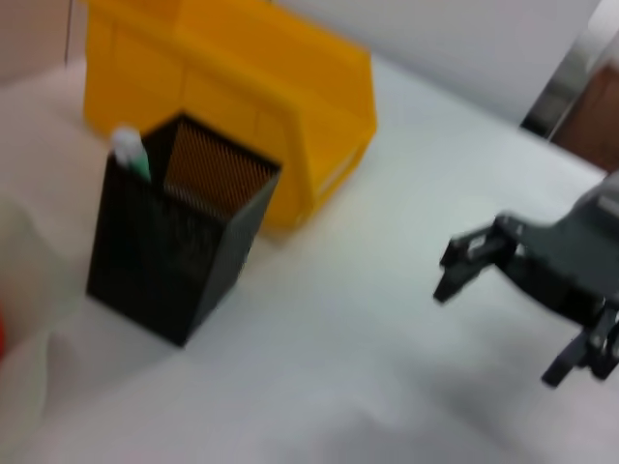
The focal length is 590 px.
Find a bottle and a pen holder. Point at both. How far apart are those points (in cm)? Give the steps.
Bottle: at (130, 152), depth: about 29.5 cm
Pen holder: at (175, 236), depth: about 30.8 cm
Difference across the image: about 4.6 cm
Depth difference = 30.8 - 29.5 = 1.3 cm
Straight-line distance = sqrt(difference across the image^2 + depth difference^2) = sqrt(4.6^2 + 1.3^2) = 4.8 cm
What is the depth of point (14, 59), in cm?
49.3
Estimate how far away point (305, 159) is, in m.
0.41
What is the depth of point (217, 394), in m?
0.34
